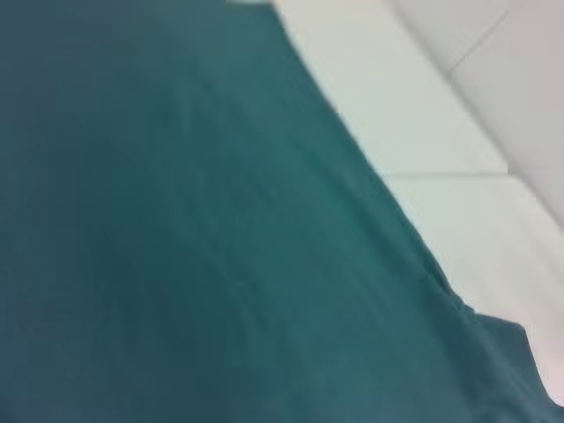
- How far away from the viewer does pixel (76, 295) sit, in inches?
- It's 12 in away.
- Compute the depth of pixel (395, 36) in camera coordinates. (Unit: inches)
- It's roughly 35 in from the lens.
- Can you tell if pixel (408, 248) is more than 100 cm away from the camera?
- no
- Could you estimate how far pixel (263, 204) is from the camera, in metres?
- About 0.44 m from the camera.
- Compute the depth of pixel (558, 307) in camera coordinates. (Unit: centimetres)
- Somewhere near 63 cm.
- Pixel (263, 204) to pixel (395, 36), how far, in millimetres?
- roughly 565 mm
